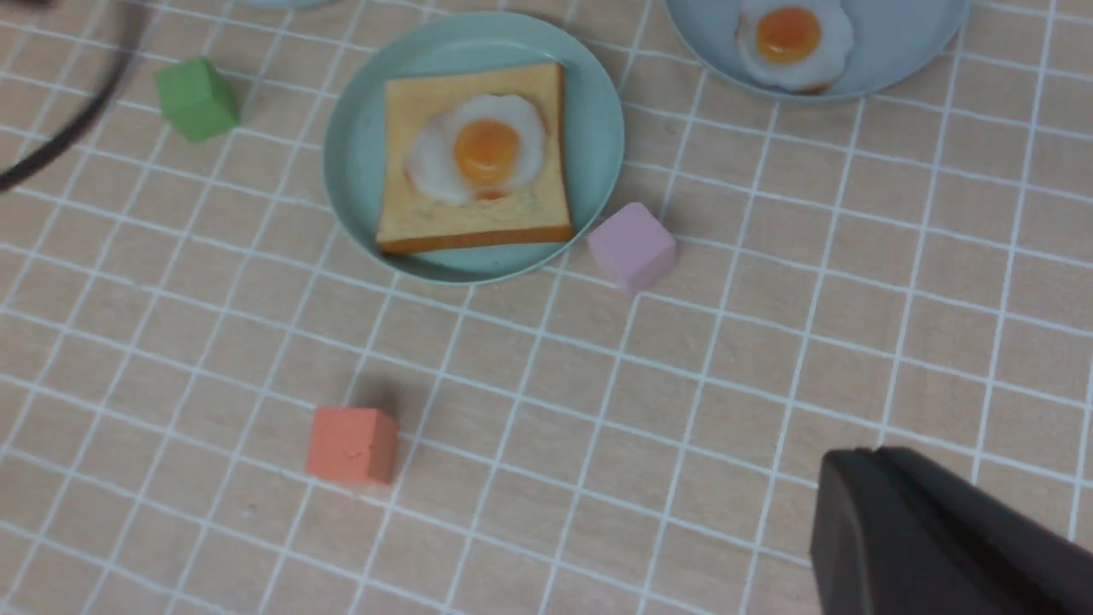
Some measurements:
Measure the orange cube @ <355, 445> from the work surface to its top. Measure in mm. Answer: 35 mm
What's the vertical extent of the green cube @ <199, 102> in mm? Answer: 35 mm
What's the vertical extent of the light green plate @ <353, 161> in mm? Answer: 15 mm
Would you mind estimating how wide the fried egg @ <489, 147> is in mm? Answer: 86 mm
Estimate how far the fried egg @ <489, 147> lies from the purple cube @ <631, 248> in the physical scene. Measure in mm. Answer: 109 mm
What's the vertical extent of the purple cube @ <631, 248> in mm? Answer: 34 mm
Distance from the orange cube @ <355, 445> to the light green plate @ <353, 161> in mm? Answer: 188 mm
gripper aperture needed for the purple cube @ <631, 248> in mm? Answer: 41 mm
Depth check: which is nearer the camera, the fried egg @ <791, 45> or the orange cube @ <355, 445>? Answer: The orange cube
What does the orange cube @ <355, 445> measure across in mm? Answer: 45 mm
